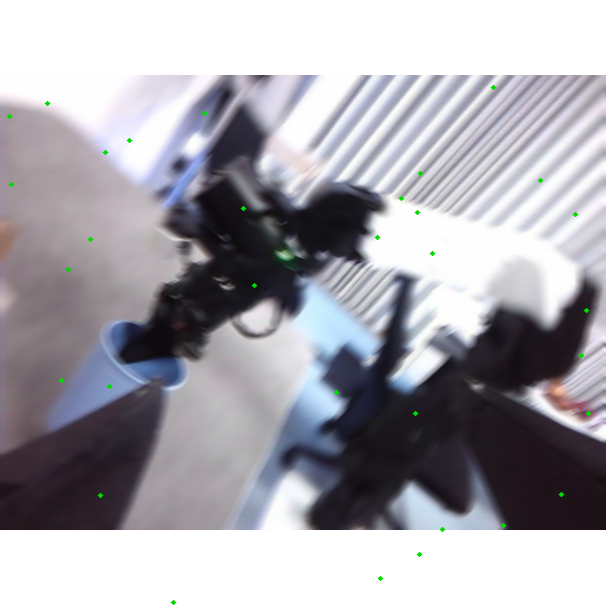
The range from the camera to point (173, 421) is 22.3 inches.
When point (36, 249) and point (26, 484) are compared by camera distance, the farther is point (36, 249).
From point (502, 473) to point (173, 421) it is 20.7 inches.
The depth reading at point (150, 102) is 56.7 inches.
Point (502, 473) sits 4.1 inches from the camera.
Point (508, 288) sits 17.6 inches from the camera.
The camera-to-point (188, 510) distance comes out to 19.3 inches.
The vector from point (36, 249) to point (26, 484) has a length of 26.3 inches.
